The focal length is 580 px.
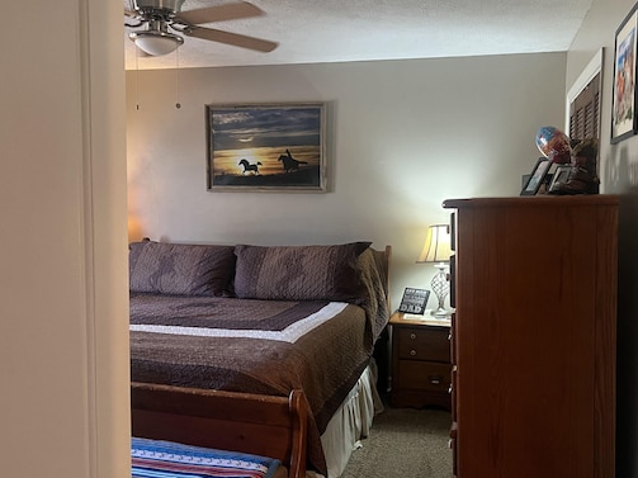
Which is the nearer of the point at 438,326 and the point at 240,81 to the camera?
the point at 438,326

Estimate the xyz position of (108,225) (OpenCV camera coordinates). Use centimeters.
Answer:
(-30, -2, 83)

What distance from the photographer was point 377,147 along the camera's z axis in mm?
4052

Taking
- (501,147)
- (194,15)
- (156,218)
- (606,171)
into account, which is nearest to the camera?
(606,171)

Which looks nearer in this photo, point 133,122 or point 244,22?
point 244,22

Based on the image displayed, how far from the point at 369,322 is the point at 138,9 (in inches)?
81.1

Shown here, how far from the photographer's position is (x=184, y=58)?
162 inches

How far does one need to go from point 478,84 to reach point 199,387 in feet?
9.01

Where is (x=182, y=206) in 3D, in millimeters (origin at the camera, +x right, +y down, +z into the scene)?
(-1036, -249, 4463)

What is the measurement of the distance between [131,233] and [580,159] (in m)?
3.51

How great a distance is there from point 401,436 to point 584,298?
6.42 feet

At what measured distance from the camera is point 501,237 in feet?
5.32

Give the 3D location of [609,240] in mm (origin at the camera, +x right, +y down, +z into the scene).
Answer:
(796, 3, 1576)

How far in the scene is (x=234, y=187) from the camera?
4325 mm

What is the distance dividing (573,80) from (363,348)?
1.94 m

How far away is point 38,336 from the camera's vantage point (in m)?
0.68

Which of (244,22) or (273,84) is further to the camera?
(273,84)

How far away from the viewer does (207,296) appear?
3.79 meters

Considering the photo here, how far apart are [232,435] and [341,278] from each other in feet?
5.58

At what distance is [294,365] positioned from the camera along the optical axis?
7.61 ft

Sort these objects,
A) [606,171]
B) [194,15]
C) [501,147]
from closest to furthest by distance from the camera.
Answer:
[606,171] < [194,15] < [501,147]

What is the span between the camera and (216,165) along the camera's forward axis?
436 centimetres

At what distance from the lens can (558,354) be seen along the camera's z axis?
5.25ft
